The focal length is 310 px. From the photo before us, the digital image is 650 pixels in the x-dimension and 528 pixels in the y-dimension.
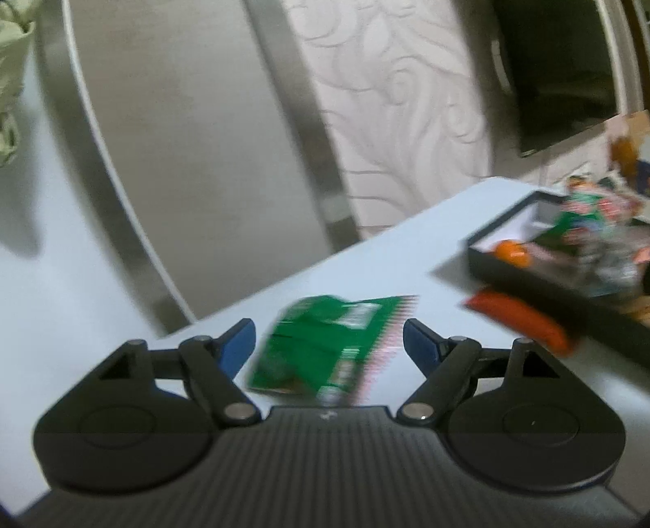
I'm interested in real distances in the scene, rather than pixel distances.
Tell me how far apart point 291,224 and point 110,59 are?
408 millimetres

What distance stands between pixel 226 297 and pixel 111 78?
0.410m

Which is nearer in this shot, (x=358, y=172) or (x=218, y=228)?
(x=218, y=228)

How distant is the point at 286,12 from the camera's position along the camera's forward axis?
33.8cm

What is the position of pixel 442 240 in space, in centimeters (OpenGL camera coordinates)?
(15.7, 3.1, -38.6)

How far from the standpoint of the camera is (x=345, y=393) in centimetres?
18.7

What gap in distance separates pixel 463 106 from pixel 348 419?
0.697 m

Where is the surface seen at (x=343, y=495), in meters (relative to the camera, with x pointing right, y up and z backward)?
(0.003, -0.038, -0.039)

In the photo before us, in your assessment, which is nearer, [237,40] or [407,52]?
[237,40]

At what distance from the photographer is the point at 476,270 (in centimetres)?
28.6

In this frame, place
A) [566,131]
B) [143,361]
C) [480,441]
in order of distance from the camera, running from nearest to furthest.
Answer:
[480,441] → [143,361] → [566,131]

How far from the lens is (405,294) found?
1.053 ft

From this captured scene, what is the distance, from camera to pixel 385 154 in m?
0.548

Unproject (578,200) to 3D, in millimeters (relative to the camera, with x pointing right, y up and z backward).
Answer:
(256, 62, -223)

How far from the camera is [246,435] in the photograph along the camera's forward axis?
5.4cm

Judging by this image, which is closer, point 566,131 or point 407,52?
point 407,52

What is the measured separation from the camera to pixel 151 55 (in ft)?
1.015

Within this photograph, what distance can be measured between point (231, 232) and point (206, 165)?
11.2cm

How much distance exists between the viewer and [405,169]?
573mm

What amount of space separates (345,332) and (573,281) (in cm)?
20.7

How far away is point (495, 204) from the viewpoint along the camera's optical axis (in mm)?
420

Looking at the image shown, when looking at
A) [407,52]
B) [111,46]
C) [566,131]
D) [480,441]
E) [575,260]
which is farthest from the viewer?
[566,131]

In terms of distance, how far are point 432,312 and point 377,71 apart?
1.473 feet
